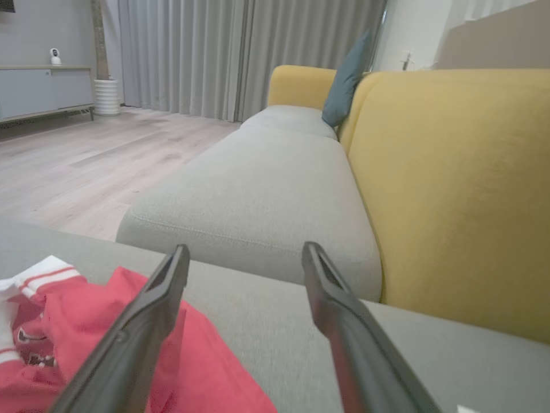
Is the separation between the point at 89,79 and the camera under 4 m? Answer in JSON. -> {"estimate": true}
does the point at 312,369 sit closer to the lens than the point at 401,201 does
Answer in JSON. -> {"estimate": true}
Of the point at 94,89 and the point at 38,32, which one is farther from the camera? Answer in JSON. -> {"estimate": "point at 94,89"}
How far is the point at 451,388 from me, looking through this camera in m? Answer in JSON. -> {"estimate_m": 0.277}
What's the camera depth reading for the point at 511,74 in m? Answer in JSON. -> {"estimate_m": 0.476}
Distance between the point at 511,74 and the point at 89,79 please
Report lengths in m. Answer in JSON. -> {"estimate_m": 3.159}
